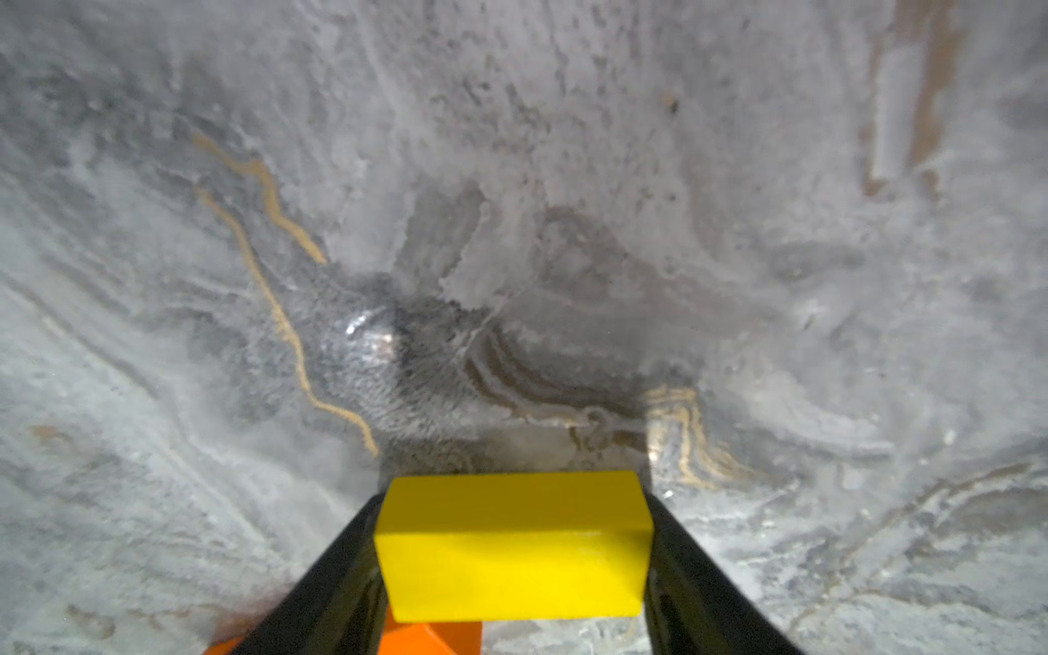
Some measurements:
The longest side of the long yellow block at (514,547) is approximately 6 cm.
